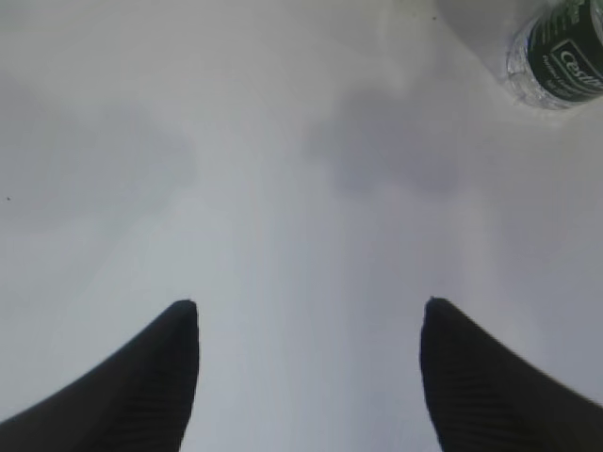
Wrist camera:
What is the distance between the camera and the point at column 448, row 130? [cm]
29.3 centimetres
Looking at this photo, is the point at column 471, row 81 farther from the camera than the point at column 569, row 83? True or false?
True
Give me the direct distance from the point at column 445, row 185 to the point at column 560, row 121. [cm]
8.6 centimetres
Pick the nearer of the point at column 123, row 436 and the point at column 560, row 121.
The point at column 123, row 436
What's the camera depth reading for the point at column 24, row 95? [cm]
27.4 centimetres
